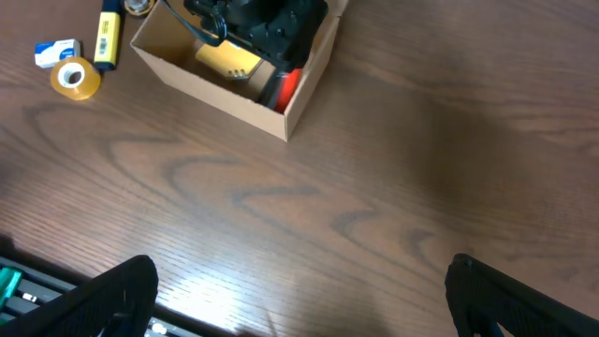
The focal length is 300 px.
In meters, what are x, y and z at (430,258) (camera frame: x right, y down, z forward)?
(0.171, 0.118, 0.389)

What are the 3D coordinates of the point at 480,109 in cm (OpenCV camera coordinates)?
(26.1, -8.2, 42.7)

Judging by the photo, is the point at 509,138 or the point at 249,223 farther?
the point at 509,138

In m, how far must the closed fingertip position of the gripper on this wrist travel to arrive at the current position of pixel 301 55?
0.20

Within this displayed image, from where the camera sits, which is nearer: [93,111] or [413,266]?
[413,266]

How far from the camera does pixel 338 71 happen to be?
0.43 meters

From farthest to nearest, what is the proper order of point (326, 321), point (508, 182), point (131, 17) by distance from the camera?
1. point (131, 17)
2. point (508, 182)
3. point (326, 321)

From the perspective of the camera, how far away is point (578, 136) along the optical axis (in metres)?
0.42

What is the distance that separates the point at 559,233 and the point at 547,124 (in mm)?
150

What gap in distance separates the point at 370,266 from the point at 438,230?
4.02 inches

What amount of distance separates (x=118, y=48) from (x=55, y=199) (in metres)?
0.22

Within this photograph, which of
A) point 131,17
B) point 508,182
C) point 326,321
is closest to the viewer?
point 326,321

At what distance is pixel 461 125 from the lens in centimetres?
42.2

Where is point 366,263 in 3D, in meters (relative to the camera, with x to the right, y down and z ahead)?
(0.089, 0.122, 0.386)

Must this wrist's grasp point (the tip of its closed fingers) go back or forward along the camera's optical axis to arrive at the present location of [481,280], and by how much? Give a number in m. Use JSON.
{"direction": "back", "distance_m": 0.018}

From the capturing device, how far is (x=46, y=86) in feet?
1.36

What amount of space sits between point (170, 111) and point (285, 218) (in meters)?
0.21

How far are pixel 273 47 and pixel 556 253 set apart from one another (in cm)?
44.2

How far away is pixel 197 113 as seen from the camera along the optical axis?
0.41 metres

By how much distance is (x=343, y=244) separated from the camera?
0.39 metres

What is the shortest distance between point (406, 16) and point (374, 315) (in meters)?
0.42

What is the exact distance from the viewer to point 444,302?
14.93 inches

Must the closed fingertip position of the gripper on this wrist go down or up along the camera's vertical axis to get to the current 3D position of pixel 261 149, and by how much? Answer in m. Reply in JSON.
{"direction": "up", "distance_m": 0.059}

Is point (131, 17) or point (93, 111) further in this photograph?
point (131, 17)

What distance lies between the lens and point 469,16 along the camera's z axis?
1.490 feet

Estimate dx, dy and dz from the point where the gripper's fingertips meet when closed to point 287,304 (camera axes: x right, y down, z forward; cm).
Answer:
(-1.1, 13.5, 27.9)

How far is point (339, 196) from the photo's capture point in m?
0.40
